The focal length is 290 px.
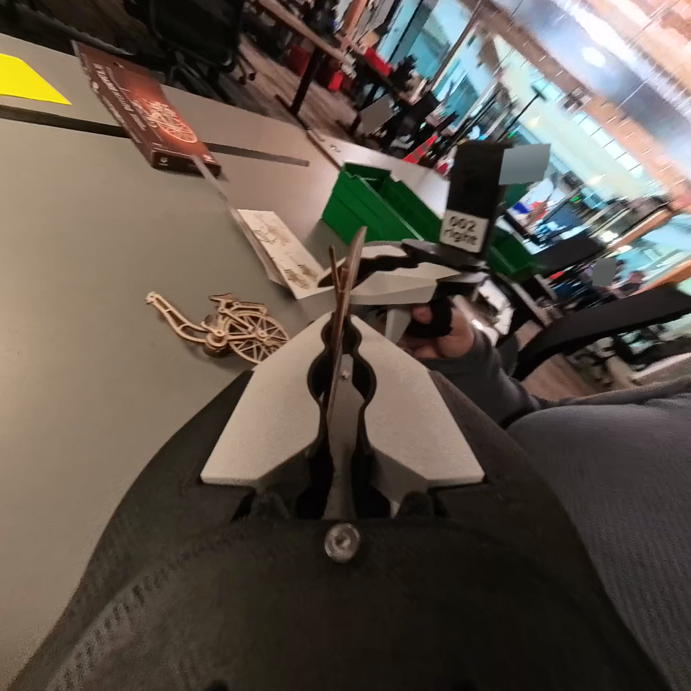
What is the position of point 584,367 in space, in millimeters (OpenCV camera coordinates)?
(3321, 302, 4026)

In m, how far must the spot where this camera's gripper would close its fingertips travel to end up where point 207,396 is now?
0.15

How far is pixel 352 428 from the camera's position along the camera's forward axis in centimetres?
29.9

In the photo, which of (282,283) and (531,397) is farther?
(531,397)

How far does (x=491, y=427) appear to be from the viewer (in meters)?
0.08

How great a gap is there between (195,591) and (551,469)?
270 millimetres

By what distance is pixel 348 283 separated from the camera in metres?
0.14

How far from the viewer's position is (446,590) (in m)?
0.04

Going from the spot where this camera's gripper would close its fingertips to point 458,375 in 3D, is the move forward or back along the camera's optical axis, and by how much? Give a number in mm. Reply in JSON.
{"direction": "forward", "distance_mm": 139}

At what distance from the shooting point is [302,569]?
0.05 m

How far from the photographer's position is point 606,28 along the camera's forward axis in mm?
3868

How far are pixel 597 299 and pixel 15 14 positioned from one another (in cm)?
593.2

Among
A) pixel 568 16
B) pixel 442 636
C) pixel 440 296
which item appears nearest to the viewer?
pixel 442 636

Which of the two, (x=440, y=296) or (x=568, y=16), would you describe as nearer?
(x=440, y=296)

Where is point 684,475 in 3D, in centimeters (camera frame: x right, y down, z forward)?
(22.0, 8.5, 18.9)

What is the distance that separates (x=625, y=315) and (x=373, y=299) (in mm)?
1233

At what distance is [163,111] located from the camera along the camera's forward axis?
0.41 metres

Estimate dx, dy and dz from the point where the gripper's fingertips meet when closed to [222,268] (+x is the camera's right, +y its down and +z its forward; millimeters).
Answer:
(-139, -72, 176)

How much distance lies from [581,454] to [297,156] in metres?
0.72

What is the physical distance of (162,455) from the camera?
0.229 ft

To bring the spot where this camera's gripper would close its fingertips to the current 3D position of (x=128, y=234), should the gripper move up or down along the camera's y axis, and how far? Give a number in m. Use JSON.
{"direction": "up", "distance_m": 0.094}

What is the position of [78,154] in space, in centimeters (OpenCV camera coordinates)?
(-28.2, -20.1, 30.6)

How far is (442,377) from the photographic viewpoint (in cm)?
9.4

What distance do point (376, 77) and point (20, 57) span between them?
15.170 feet

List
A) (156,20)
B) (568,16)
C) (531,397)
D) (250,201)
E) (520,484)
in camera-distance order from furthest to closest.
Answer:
(568,16) > (156,20) > (250,201) > (531,397) > (520,484)

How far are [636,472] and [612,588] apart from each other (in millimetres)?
84

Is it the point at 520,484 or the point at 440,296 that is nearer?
the point at 520,484
